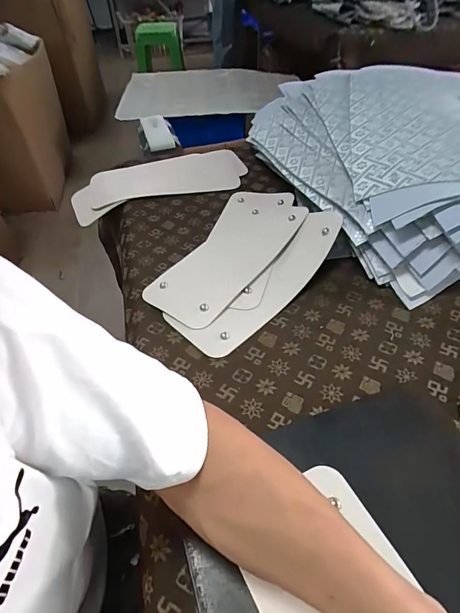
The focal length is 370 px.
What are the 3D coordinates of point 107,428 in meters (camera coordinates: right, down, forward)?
(-0.074, 0.073, 0.224)

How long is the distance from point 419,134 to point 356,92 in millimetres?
196

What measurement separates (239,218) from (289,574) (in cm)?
53.5

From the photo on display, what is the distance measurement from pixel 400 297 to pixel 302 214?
0.211 meters

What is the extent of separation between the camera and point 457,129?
566 mm

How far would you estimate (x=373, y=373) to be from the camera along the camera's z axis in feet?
1.470

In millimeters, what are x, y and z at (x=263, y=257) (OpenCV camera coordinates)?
(52, -75, 576)

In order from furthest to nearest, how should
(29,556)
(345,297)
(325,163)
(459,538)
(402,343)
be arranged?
1. (325,163)
2. (345,297)
3. (402,343)
4. (459,538)
5. (29,556)

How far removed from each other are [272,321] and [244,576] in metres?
0.286

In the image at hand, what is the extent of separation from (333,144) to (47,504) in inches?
25.39

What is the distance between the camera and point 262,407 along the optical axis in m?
0.423

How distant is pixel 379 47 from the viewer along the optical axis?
1659 millimetres

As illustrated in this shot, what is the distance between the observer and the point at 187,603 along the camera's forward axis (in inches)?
12.02

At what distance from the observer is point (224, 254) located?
58.9 centimetres

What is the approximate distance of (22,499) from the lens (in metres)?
0.191

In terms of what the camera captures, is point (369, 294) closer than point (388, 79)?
Yes

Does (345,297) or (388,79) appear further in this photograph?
(388,79)

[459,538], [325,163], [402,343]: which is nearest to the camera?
[459,538]

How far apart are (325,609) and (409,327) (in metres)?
0.346

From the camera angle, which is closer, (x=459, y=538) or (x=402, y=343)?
(x=459, y=538)

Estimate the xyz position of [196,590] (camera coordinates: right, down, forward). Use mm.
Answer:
(-28, 231, 304)

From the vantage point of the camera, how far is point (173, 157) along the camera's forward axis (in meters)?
0.824

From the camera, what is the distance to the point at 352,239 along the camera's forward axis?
54.5 centimetres
